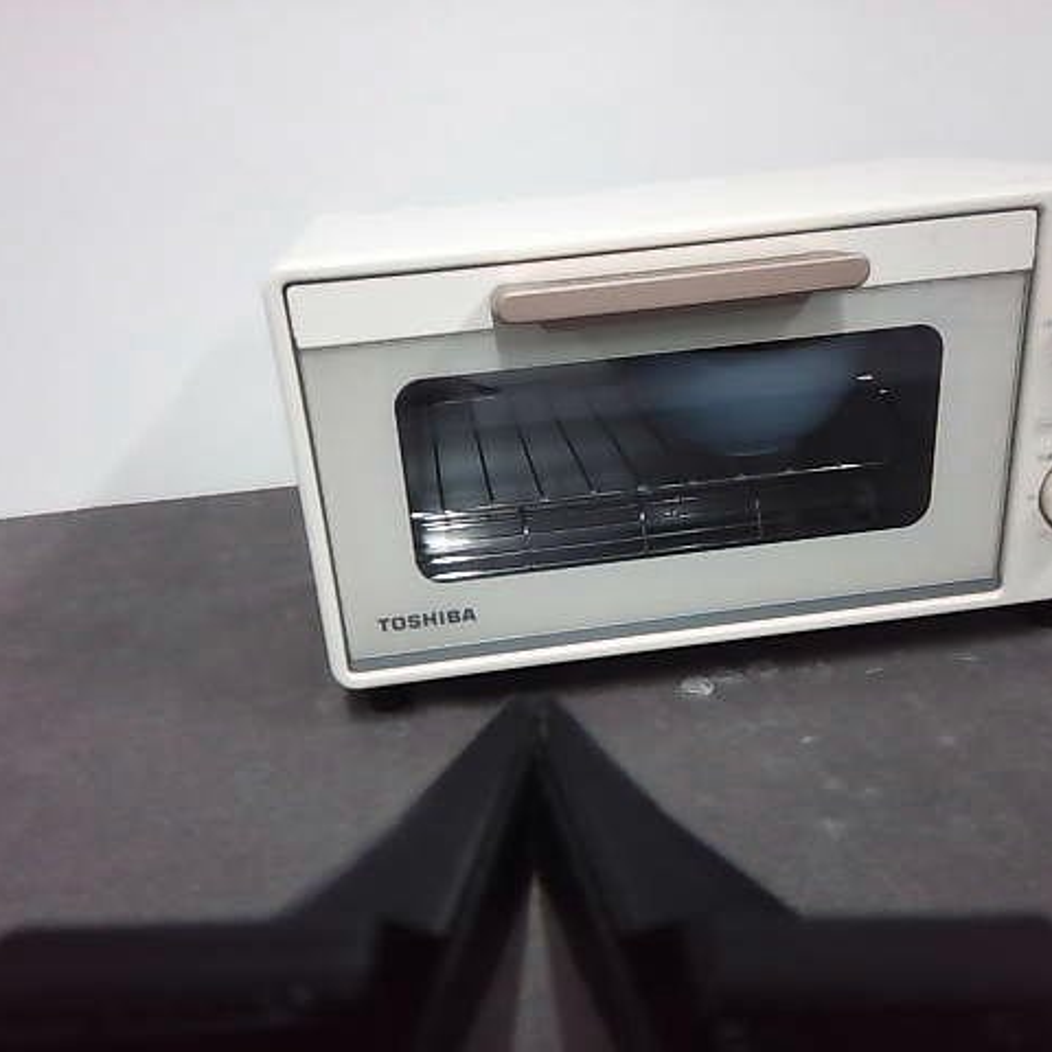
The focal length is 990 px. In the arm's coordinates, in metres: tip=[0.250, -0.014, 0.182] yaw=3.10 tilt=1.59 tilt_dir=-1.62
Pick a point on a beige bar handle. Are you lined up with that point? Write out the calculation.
Beige bar handle: pixel (814, 272)
Spot straight below the gripper: below the picture
Error right in the picture ≈ 0.102 m
Error up in the picture ≈ 0.261 m
Picture right, in the arm's axes = (cos(yaw), sin(yaw)) = (cos(3.10), sin(3.10)) = (-0.999, 0.042)
Picture up, in the arm's axes = (-sin(yaw), cos(yaw)) = (-0.042, -0.999)
Move = error right × picture right + error up × picture up = 0.102 × (-0.999, 0.042) + 0.261 × (-0.042, -0.999) = (-0.113, -0.256) m
New position = tip + move = (0.250, -0.014) + (-0.113, -0.256) = (0.137, -0.270) m
Distance to move = √((-0.113)² + (-0.256)²) = 0.280 m
Lined up (within 0.02 m)? 0.280 ≥ 0.02, so no
